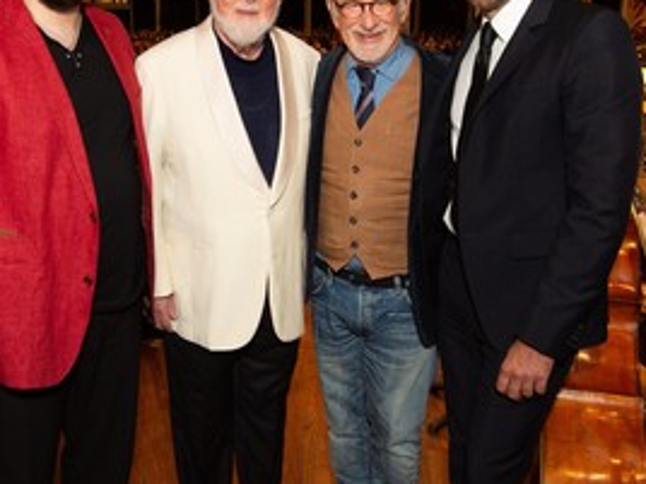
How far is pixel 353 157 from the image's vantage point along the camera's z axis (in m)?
2.15

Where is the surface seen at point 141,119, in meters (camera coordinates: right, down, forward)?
(-0.47, -0.31, 1.97)

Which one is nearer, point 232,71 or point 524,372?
point 524,372

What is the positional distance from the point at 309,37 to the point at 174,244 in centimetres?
2090

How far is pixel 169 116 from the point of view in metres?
1.99

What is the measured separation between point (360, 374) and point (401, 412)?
17cm

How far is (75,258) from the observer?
1.83 m

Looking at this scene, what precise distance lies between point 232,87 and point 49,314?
75 cm

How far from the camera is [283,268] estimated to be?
83.6 inches

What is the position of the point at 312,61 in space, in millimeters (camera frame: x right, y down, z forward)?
(-36, -520, 2265)

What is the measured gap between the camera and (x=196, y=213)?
203cm

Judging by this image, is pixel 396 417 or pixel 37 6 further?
pixel 396 417

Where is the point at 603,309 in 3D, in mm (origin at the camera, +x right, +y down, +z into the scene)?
(657, 160, 1907)

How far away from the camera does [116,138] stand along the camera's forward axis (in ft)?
6.28

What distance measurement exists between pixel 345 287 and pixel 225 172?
51 centimetres

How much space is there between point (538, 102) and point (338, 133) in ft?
2.05

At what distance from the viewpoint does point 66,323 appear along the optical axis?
1851 millimetres

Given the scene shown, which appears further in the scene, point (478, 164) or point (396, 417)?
point (396, 417)

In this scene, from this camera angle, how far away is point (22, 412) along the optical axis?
1.87 meters

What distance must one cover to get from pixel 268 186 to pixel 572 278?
785mm

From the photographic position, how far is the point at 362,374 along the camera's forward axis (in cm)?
239
